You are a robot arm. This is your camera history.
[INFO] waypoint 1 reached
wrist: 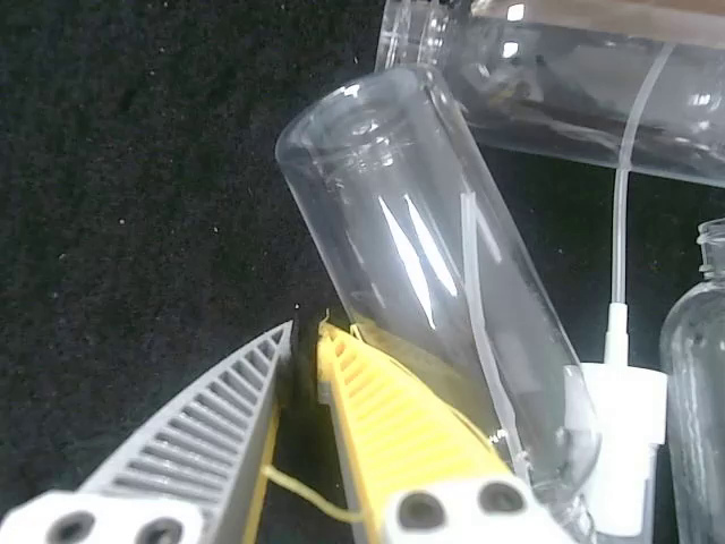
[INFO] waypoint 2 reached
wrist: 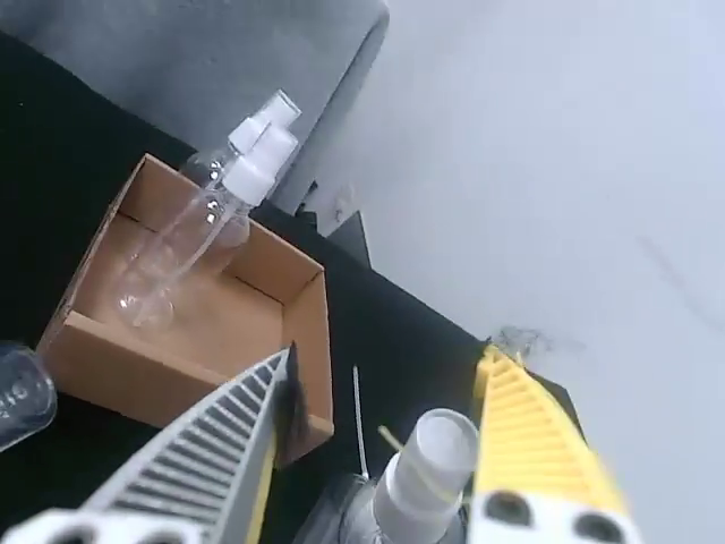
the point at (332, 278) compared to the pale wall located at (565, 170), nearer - The point at (332, 278).
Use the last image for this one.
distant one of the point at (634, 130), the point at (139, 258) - The point at (634, 130).
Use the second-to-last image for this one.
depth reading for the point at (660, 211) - 145 mm.
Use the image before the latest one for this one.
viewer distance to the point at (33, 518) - 69 mm.
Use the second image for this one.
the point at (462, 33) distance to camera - 1421 mm.
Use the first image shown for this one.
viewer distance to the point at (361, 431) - 98 mm.
